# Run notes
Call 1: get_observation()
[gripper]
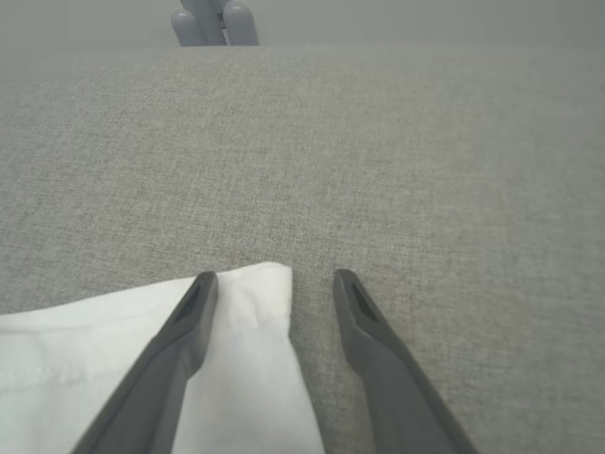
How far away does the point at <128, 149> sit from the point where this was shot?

16.2 centimetres.

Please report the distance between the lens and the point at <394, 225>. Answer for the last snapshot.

13.7 centimetres.

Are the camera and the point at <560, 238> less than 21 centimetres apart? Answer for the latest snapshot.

Yes.

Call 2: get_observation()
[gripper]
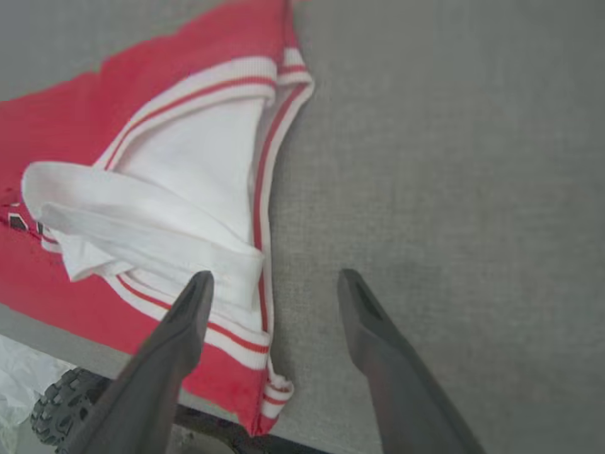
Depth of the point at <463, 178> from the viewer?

11.4 centimetres.

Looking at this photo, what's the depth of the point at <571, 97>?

10.5 centimetres.

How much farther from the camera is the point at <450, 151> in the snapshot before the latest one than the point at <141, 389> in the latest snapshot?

9.6 centimetres.

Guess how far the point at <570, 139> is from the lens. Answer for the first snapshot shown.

15.6 centimetres.

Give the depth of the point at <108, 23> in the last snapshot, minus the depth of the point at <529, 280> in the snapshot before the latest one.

4.0 centimetres.

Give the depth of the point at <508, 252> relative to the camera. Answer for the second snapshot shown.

10.9 centimetres.

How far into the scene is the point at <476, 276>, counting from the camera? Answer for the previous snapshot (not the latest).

12.6 centimetres.

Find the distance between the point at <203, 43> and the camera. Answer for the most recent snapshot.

12.2 centimetres.

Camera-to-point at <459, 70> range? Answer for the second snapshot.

11.5 centimetres.

